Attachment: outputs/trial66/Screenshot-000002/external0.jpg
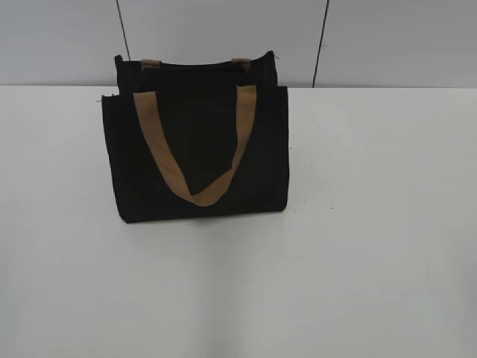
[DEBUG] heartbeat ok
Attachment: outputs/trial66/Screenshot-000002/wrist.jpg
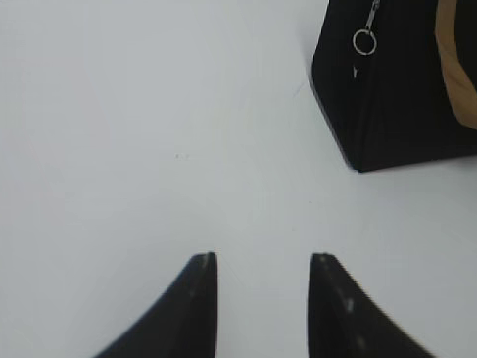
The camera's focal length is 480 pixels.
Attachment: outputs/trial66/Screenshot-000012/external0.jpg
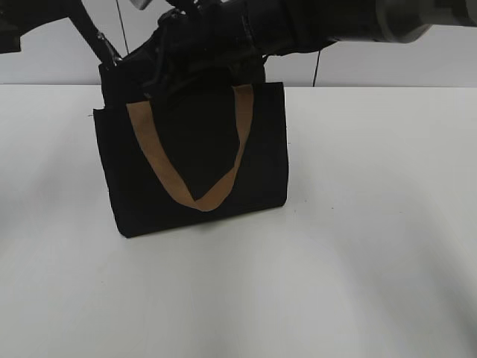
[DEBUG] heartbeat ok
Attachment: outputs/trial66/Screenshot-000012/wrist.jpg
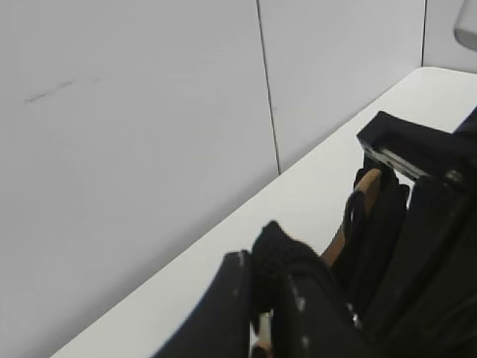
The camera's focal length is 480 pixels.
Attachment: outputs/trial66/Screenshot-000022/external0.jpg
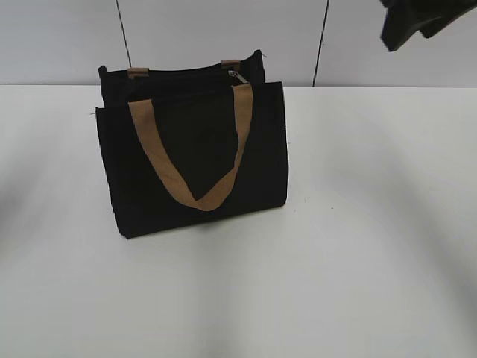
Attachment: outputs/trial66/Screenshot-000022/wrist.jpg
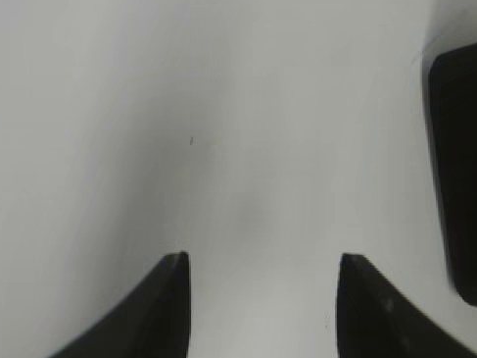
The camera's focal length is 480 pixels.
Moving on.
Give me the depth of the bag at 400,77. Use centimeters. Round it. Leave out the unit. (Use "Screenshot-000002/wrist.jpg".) 37
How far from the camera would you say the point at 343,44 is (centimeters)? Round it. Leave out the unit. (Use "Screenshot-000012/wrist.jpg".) 67
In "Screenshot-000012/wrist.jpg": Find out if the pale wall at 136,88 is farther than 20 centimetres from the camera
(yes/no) yes
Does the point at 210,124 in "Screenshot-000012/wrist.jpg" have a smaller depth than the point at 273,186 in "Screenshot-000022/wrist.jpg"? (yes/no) no
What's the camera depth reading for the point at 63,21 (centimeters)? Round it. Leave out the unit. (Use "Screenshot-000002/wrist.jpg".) 63
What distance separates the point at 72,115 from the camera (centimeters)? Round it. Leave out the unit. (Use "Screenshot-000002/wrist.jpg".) 51
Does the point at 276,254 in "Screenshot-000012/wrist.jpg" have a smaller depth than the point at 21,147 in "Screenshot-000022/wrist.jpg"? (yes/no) yes
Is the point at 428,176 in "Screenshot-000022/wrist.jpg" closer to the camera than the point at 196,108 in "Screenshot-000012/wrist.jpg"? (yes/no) yes
